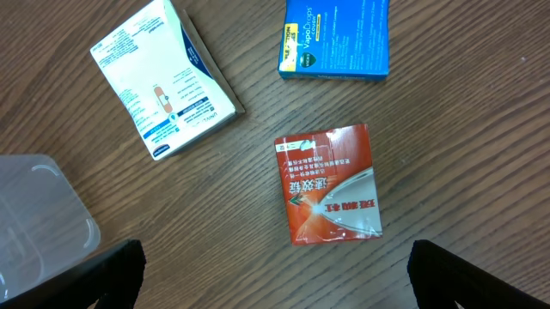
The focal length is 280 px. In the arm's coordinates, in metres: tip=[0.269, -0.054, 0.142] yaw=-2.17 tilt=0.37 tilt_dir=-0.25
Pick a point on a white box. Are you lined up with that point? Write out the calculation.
White box: at (151, 56)
Spot straight below the gripper: (294, 185)
Gap right in the picture: about -0.113 m
Gap up in the picture: about 0.102 m
Picture right, in the arm's axes = (cos(yaw), sin(yaw)) = (cos(-2.17), sin(-2.17)) = (-0.564, -0.826)
Picture up, in the arm's axes = (-sin(yaw), cos(yaw)) = (0.826, -0.564)
Move = gap right * picture right + gap up * picture up = -0.113 * (-0.564, -0.826) + 0.102 * (0.826, -0.564) = (0.148, 0.036) m
Target = tip + move = (0.269, -0.054) + (0.148, 0.036) = (0.417, -0.018) m
Length of the move = sqrt(0.148^2 + 0.036^2) = 0.152 m
Lined up (within 0.02 m)? 0.152 >= 0.02, so no
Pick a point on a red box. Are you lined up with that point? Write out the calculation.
Red box: at (323, 158)
Spot straight below the gripper: (294, 185)
Gap right in the picture: about 0.022 m
Gap up in the picture: about 0.022 m
Picture right, in the arm's axes = (cos(yaw), sin(yaw)) = (cos(-2.17), sin(-2.17)) = (-0.564, -0.826)
Picture up, in the arm's axes = (-sin(yaw), cos(yaw)) = (0.826, -0.564)
Move = gap right * picture right + gap up * picture up = 0.022 * (-0.564, -0.826) + 0.022 * (0.826, -0.564) = (0.006, -0.031) m
Target = tip + move = (0.269, -0.054) + (0.006, -0.031) = (0.275, -0.085) m
Length of the move = sqrt(0.006^2 + (-0.031)^2) = 0.032 m
Lined up (within 0.02 m)? 0.032 >= 0.02, so no
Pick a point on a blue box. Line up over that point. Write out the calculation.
Blue box: at (335, 43)
Spot straight below the gripper: (294, 185)
Gap right in the picture: about 0.030 m
Gap up in the picture: about 0.107 m
Picture right, in the arm's axes = (cos(yaw), sin(yaw)) = (cos(-2.17), sin(-2.17)) = (-0.564, -0.826)
Picture up, in the arm's axes = (-sin(yaw), cos(yaw)) = (0.826, -0.564)
Move = gap right * picture right + gap up * picture up = 0.030 * (-0.564, -0.826) + 0.107 * (0.826, -0.564) = (0.071, -0.085) m
Target = tip + move = (0.269, -0.054) + (0.071, -0.085) = (0.340, -0.139) m
Length of the move = sqrt(0.071^2 + (-0.085)^2) = 0.111 m
Lined up before moving (within 0.02 m)? 0.111 >= 0.02, so no
